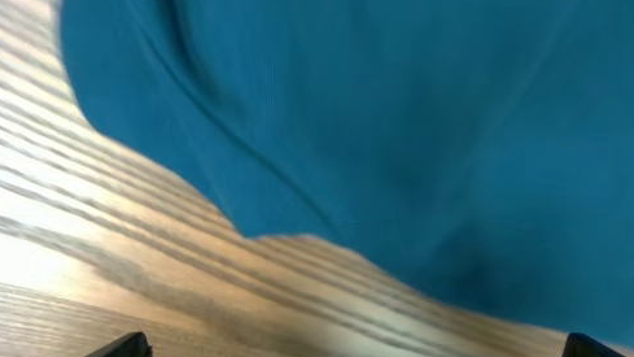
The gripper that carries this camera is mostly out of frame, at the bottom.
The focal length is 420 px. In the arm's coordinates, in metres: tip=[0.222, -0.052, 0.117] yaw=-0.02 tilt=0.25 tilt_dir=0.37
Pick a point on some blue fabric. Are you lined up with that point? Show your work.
Blue fabric: pixel (498, 125)
Going straight down, the gripper lands at: (304, 196)
Offset right in the image ≈ 0.109 m
Offset up in the image ≈ 0.025 m
Image right, in the arm's axes = (cos(yaw), sin(yaw)) = (cos(-0.02), sin(-0.02)) = (1.000, -0.020)
Image up, in the arm's axes = (-sin(yaw), cos(yaw)) = (0.020, 1.000)
Move = offset right * image right + offset up * image up = 0.109 * (1.000, -0.020) + 0.025 * (0.020, 1.000) = (0.110, 0.023) m
Goal = tip + move = (0.222, -0.052) + (0.110, 0.023) = (0.332, -0.029) m
Length of the move = sqrt(0.110^2 + 0.023^2) = 0.112 m
Lined up (within 0.02 m)? 0.112 >= 0.02, so no
